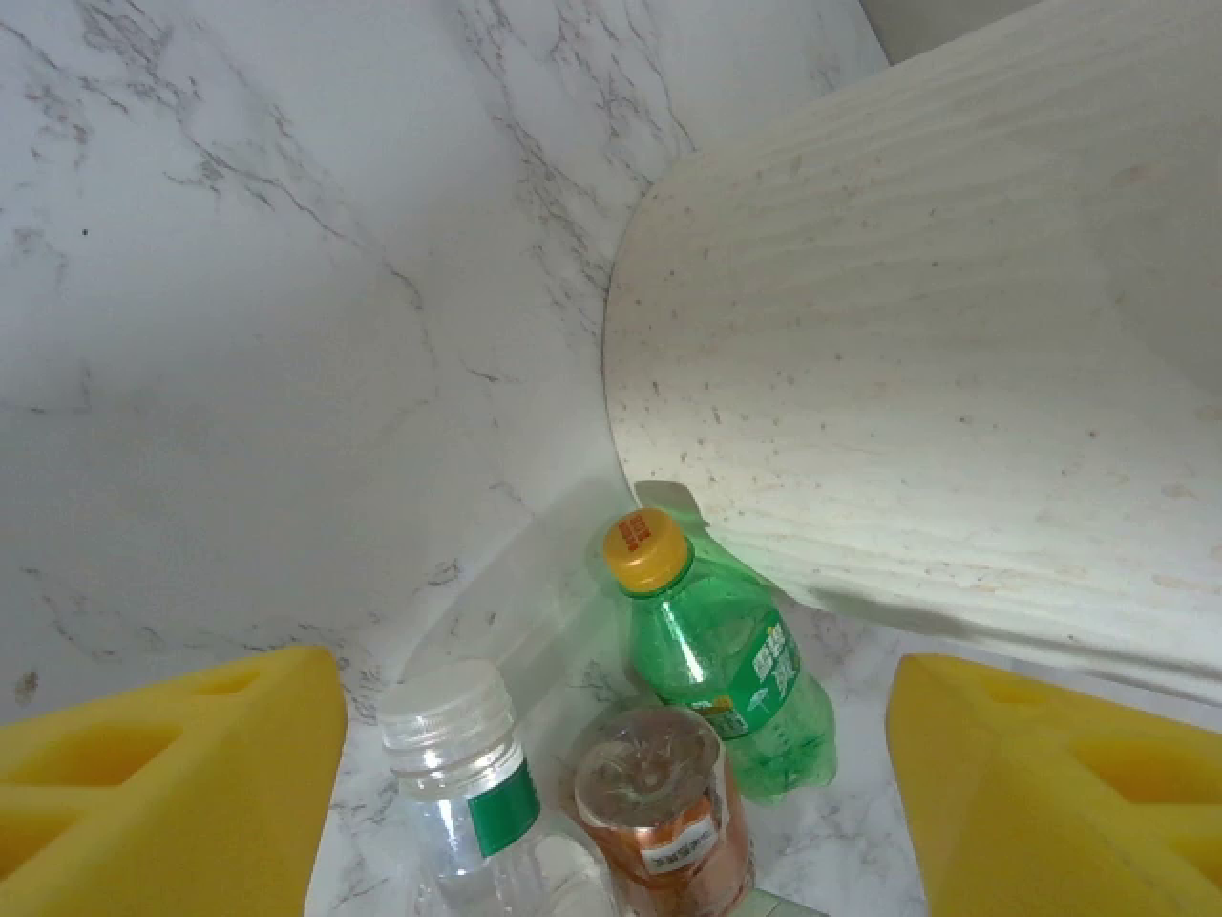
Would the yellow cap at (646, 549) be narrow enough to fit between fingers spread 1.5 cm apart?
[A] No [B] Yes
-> [A] No
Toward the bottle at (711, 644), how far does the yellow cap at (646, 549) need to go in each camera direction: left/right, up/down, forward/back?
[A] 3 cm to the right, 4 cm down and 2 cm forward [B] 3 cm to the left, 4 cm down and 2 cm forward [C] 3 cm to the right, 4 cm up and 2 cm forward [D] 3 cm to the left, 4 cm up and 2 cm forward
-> [A] 3 cm to the right, 4 cm down and 2 cm forward
